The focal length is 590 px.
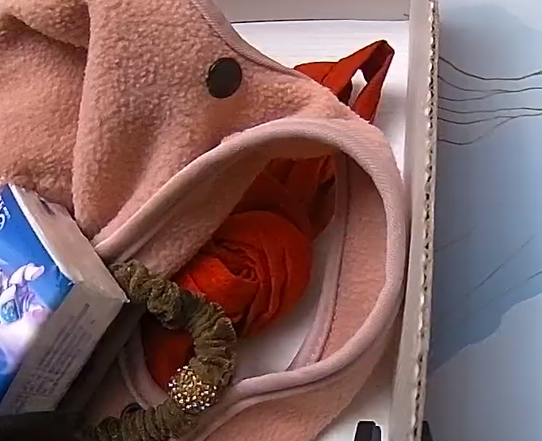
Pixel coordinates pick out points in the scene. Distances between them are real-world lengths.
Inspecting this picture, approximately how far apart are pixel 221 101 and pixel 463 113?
111 mm

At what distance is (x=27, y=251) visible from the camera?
6.21 inches

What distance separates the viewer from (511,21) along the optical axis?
25.8cm

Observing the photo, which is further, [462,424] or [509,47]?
[509,47]

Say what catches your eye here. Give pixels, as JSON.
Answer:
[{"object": "box", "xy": [425, 211]}]

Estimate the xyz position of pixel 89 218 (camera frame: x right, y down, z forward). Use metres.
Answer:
(-0.058, -0.002, 0.181)

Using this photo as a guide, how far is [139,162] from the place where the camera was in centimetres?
18.2

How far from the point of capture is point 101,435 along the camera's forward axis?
180mm

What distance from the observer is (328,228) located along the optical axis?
0.698 ft

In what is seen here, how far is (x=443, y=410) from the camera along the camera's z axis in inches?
7.29

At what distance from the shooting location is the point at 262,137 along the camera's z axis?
174 millimetres

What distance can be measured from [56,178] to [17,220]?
2.5 cm

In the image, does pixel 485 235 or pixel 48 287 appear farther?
pixel 485 235

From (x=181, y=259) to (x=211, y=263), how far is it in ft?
0.033

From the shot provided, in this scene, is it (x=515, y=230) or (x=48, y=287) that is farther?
(x=515, y=230)

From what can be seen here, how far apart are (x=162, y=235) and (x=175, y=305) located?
0.022m

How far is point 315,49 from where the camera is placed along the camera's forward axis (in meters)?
0.258

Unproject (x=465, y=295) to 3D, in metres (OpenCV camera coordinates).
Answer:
(0.070, 0.027, 0.202)
